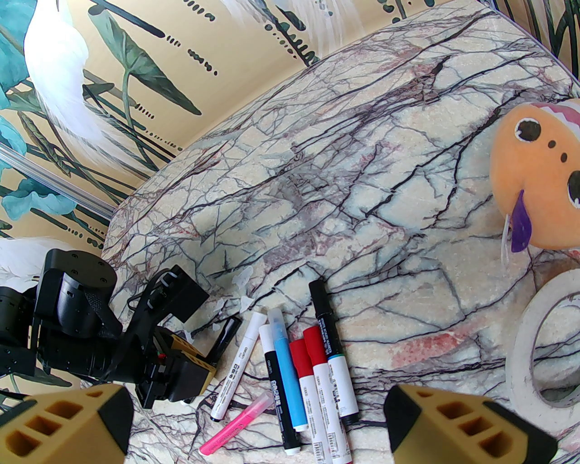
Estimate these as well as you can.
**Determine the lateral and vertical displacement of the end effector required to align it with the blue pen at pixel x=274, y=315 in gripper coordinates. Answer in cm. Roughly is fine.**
right by 1 cm, down by 13 cm

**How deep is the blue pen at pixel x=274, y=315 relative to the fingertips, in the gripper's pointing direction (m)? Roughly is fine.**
0.18 m

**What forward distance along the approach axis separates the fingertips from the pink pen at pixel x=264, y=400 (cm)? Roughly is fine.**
11 cm

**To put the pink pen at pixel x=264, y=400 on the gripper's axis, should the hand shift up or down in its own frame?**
down

